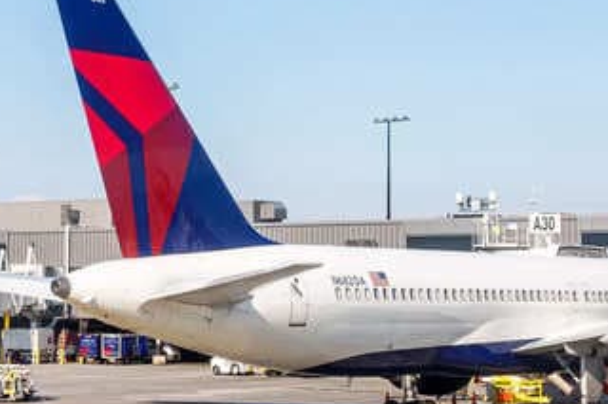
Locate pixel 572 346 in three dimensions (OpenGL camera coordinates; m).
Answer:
(7.14, -3.84, -39.14)

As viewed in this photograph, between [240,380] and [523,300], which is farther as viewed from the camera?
[240,380]

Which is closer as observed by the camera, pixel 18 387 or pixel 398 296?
pixel 398 296

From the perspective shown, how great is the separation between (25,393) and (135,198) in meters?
21.7

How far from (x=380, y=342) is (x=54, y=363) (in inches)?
1767

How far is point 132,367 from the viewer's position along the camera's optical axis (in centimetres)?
7351

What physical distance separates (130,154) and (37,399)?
22832 mm

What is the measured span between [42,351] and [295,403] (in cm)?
3287

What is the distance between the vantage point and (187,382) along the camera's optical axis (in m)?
61.6

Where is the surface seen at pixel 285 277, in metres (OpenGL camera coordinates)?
(-0.41, -1.68, -31.72)

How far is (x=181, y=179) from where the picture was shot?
31268mm

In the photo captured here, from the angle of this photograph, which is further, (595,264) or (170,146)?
(595,264)

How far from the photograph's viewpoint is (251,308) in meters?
31.7

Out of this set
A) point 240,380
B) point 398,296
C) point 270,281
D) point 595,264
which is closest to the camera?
point 270,281

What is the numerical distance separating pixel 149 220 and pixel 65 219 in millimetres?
46816

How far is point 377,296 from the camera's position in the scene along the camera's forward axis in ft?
117

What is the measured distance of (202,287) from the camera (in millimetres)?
29254

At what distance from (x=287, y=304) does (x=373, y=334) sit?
12.1ft

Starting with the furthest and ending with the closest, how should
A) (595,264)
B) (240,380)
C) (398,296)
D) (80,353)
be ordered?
(80,353)
(240,380)
(595,264)
(398,296)

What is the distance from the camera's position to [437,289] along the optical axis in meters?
38.2

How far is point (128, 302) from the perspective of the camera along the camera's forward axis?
29742 mm

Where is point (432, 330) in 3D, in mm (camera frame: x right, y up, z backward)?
(3310, -3351, -37774)

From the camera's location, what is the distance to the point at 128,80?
30.5 metres
